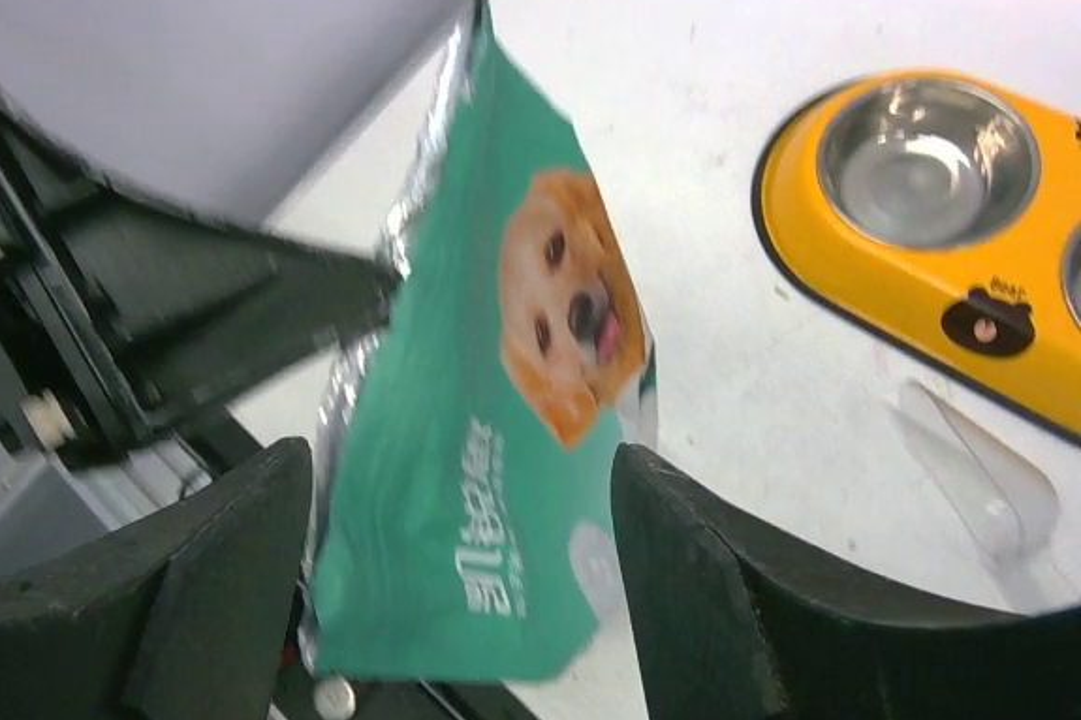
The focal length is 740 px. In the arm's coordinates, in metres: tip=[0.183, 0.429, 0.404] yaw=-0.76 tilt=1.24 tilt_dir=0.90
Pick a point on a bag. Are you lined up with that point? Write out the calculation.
Bag: pixel (427, 542)
Spot straight below the gripper: (611, 588)
Gap right in the picture ≈ -0.026 m
Gap up in the picture ≈ -0.009 m (as if seen from straight overhead; perspective puts the point's pixel above the landing spot)
Picture right, in the arm's axes = (cos(yaw), sin(yaw)) = (cos(-0.76), sin(-0.76)) = (0.725, -0.689)
Picture up, in the arm's axes = (-sin(yaw), cos(yaw)) = (0.689, 0.725)
Move = gap right · picture right + gap up · picture up = -0.026 · (0.725, -0.689) + (-0.009) · (0.689, 0.725) = (-0.025, 0.011) m
New position = tip + move = (0.183, 0.429) + (-0.025, 0.011) = (0.158, 0.440) m
Length of the move = √((-0.025)² + 0.011²) = 0.027 m
Lined up (within 0.02 m)? 0.027 ≥ 0.02, so no
